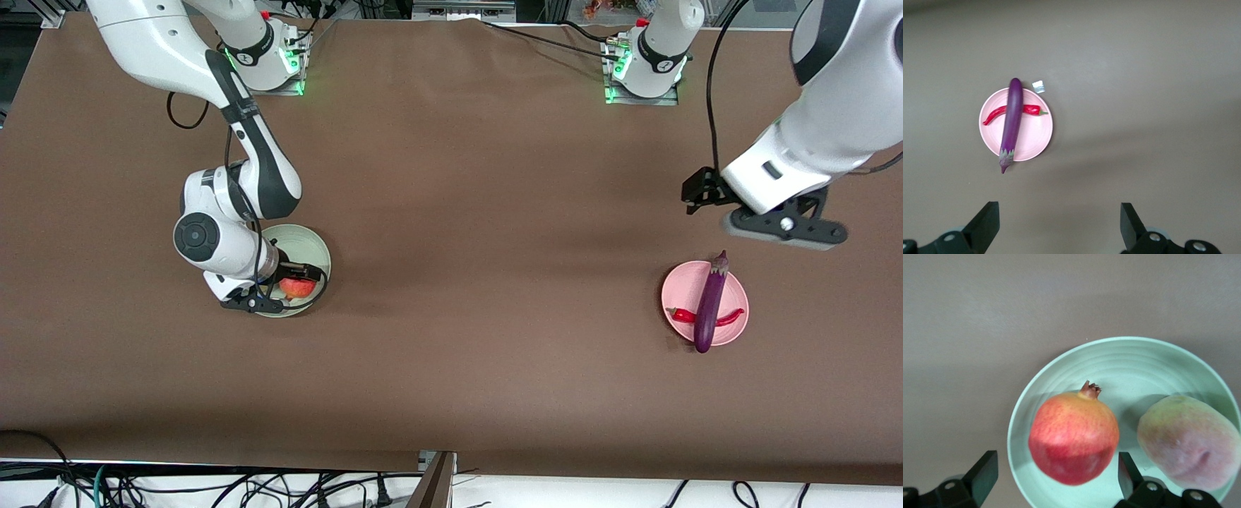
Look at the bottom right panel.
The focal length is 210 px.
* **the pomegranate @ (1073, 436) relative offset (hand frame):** Right 1 centimeter, up 2 centimeters, back 1 centimeter.
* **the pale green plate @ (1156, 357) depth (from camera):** 19 centimeters.
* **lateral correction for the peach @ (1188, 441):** Right 9 centimeters.
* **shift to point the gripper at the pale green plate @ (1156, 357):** Right 9 centimeters, up 8 centimeters.
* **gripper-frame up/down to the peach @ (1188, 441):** Up 2 centimeters.
